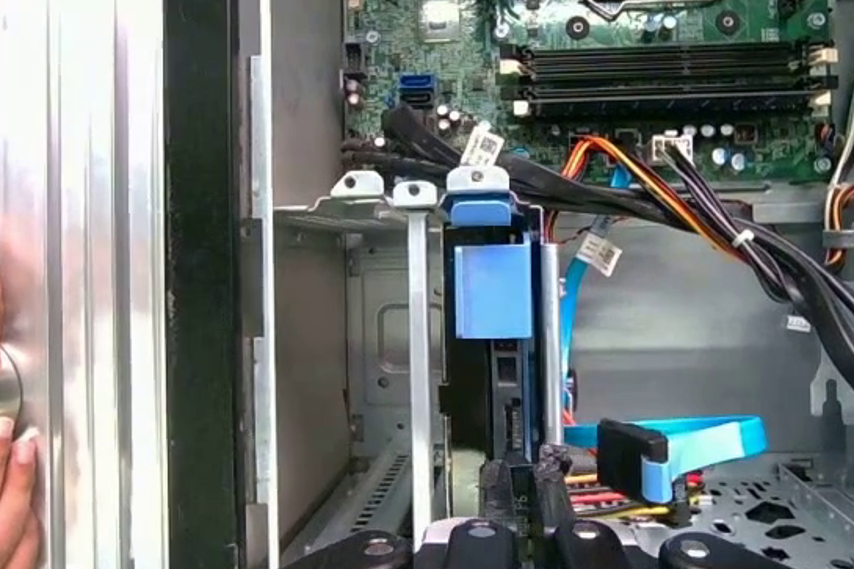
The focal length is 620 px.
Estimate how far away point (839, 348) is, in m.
0.209
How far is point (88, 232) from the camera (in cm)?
34.6
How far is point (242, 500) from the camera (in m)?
0.162
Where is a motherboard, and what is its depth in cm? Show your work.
Location: (638, 3)
Edge pixels: (347, 24), (829, 24)
Size in pixels = 829 - 347 = 482 px
True size ~ 24.3 cm
Depth = focal length * true size / size in pixels = 620 * 24.3 / 482 = 31.3 cm
